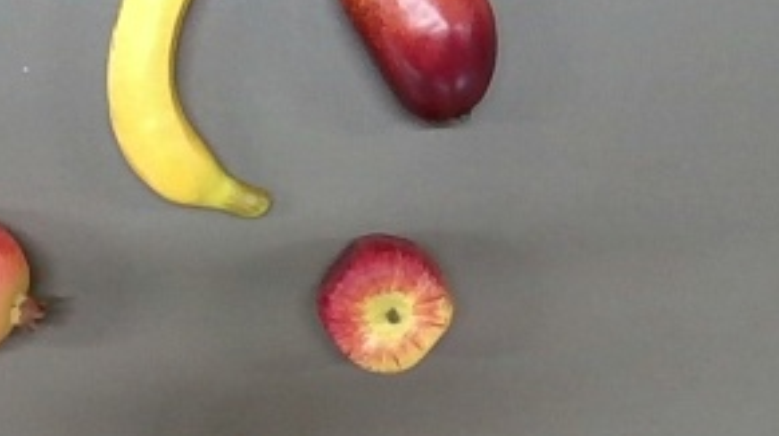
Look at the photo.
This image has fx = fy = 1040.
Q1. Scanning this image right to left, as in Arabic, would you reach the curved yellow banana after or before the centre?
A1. after

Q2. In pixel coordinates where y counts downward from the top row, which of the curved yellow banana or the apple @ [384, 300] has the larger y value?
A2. the apple

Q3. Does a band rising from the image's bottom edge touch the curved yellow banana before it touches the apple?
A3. no

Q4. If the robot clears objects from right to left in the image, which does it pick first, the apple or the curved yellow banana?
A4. the apple

